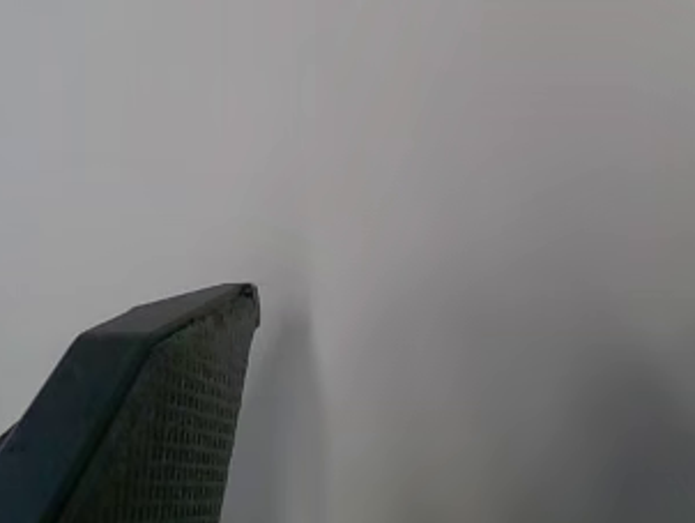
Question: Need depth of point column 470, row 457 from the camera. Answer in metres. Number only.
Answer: 0.104

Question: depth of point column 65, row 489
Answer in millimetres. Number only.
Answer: 64

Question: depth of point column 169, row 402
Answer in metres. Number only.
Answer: 0.079

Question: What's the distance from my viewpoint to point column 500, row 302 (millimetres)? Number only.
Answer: 115

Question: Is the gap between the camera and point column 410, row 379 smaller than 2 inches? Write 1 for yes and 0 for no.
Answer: 0

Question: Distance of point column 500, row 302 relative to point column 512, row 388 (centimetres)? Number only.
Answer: 1.2

